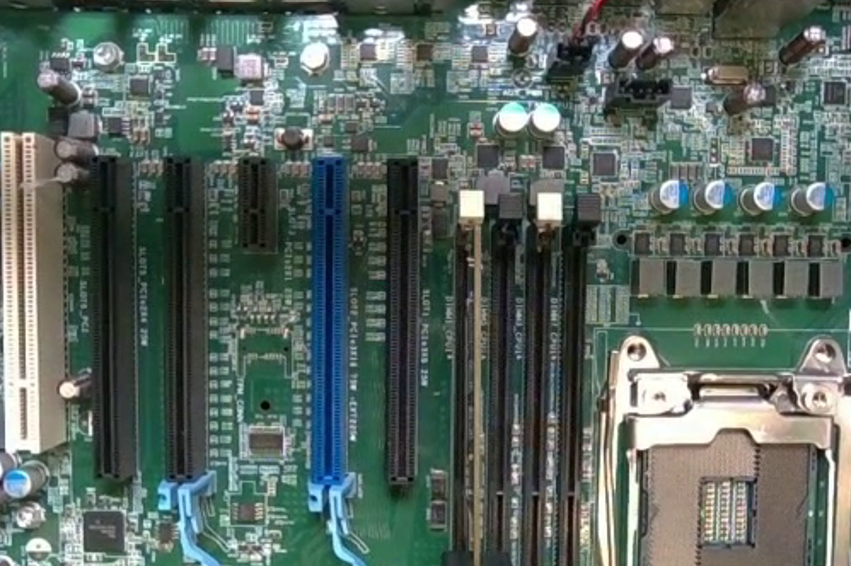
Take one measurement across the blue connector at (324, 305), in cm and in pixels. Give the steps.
Real size ≈ 10.9 cm
Edge pixels: (317, 157), (338, 557)
Size in pixels = √((338 - 317)² + (557 - 157)²) = 401 px
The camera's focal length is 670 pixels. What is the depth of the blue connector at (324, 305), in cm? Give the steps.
Distance = focal length × real size / size in pixels = 670 × 10.9 / 401 = 18.2 cm
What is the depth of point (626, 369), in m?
0.20
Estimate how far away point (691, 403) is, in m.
0.19
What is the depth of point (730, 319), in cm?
19.7
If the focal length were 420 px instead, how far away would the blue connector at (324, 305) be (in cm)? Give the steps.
Distance = focal length × real size / size in pixels = 420 × 10.9 / 401 = 11.4 cm
